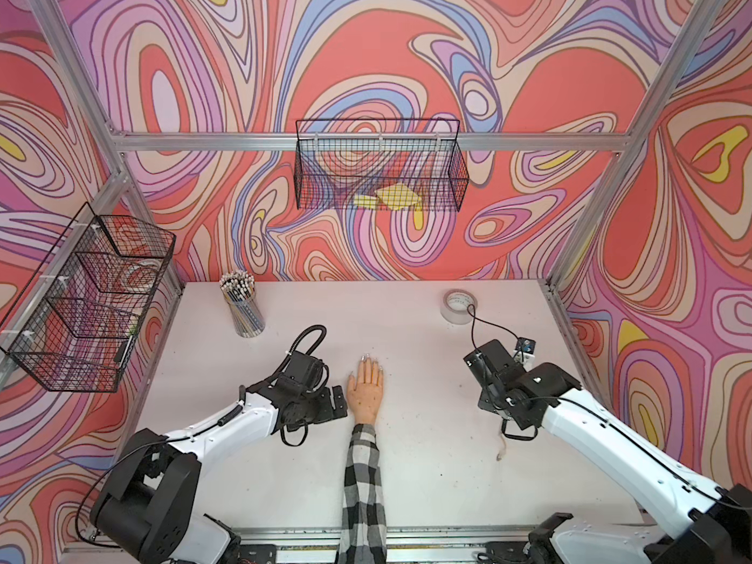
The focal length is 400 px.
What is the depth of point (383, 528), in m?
0.775
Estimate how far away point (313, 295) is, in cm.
125.3
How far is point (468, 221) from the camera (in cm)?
111.7
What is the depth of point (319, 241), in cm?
116.0
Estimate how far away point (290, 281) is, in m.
1.258
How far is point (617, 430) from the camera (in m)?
0.485
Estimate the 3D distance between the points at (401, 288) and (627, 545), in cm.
86.5
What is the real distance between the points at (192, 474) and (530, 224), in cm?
107.1
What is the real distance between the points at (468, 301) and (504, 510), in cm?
55.6
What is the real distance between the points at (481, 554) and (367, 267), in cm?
80.2
